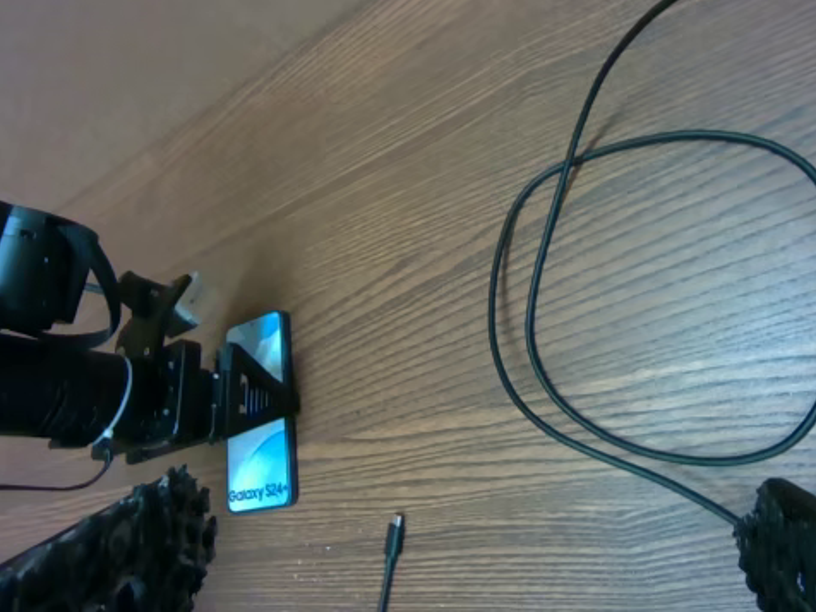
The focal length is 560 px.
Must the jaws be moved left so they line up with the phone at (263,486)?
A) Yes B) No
A) Yes

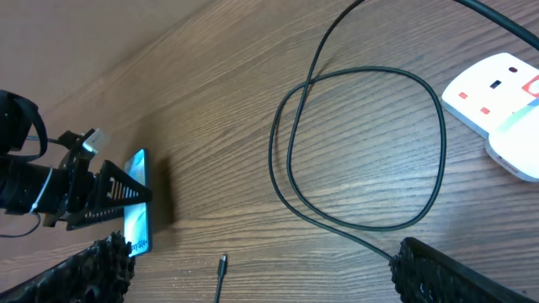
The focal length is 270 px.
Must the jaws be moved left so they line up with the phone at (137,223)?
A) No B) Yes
B) Yes

